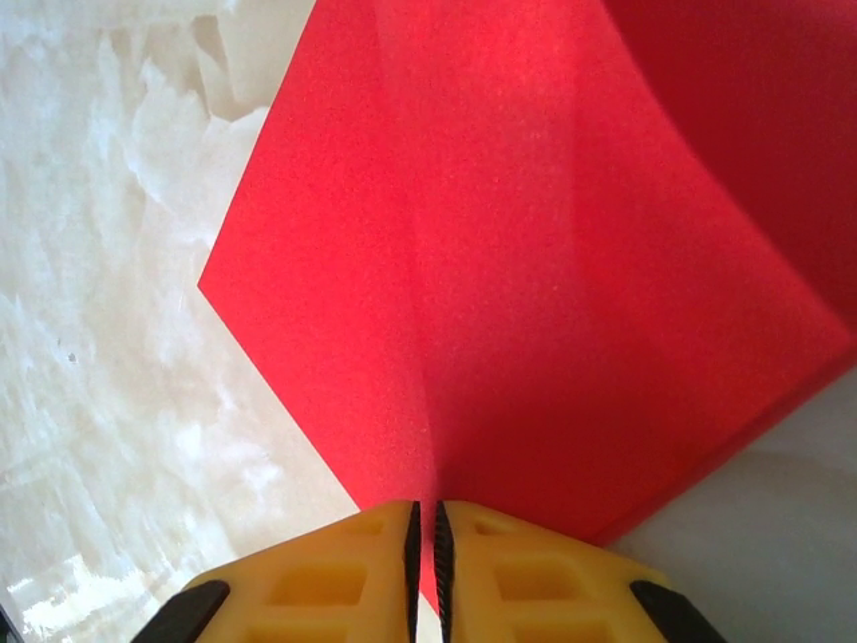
I'm aiming for the red sheet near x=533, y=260: left or right from here?
right
how far up or down should you move the gripper, in its own frame, to line up on the red sheet?
up by 47 millimetres
